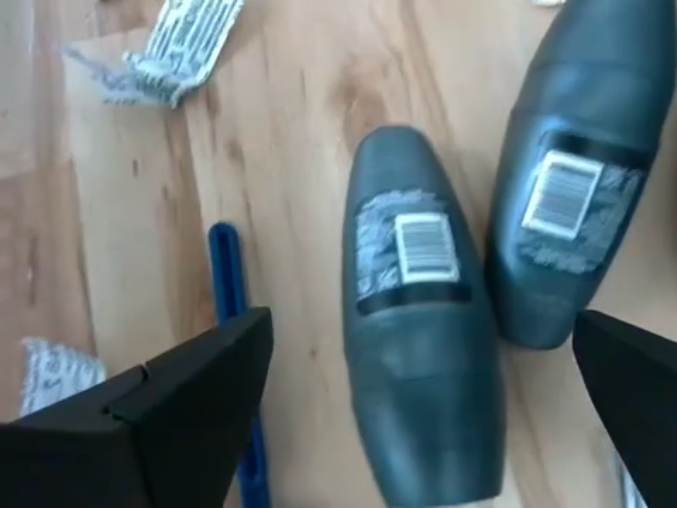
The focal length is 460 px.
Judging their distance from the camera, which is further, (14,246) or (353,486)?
(14,246)

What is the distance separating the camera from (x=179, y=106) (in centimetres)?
18.5

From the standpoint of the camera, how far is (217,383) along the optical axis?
8.2 cm

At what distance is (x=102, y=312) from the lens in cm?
17.1

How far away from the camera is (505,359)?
0.495 ft

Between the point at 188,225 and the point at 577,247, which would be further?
the point at 188,225

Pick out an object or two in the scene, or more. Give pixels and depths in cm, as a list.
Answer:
- blue razor (224, 282): 16.2 cm
- dark grey oval case (415, 352): 12.0 cm

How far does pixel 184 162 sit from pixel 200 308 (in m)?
0.06

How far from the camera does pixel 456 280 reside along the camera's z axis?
12.7 cm

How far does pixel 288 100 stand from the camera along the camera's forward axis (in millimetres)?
181

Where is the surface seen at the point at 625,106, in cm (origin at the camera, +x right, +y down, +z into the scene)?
(8.5, -4.4, 12.7)

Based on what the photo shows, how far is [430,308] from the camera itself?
123 millimetres

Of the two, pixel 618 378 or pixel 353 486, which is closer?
pixel 618 378

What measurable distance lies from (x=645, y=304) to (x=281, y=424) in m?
0.13

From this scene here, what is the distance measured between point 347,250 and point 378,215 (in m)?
0.01

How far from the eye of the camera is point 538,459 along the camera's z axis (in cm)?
14.3

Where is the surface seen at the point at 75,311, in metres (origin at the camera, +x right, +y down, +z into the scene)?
(-0.093, 0.020, 0.172)
